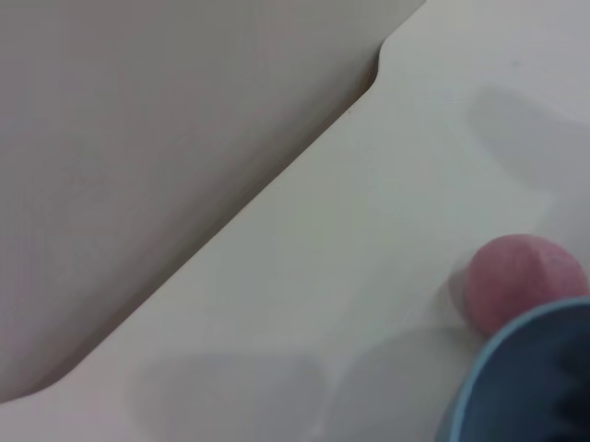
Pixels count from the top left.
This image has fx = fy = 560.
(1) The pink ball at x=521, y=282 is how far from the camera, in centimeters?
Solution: That's 28.7 centimeters.
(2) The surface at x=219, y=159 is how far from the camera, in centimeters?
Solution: That's 37.8 centimeters.
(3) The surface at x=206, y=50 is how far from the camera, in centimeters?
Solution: That's 31.4 centimeters.
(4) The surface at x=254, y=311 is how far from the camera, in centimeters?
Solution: That's 33.7 centimeters.
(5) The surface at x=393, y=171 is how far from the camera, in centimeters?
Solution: That's 38.9 centimeters.
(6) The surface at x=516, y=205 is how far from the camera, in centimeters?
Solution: That's 36.4 centimeters.
